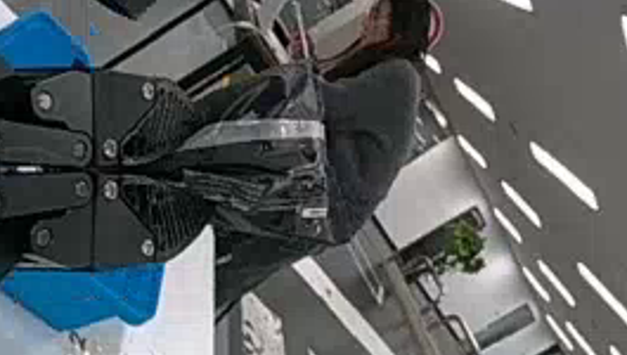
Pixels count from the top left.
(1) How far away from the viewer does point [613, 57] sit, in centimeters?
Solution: Approximately 322.0 cm.
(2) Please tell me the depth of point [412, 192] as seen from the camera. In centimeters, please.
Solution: 783.3 cm, roughly.
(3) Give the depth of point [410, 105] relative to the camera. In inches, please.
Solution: Depth: 60.7 in.
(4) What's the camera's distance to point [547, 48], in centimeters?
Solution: Maybe 399.0 cm.
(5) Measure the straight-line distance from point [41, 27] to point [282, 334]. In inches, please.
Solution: They're about 109.6 in apart.
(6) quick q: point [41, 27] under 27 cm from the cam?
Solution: Nope
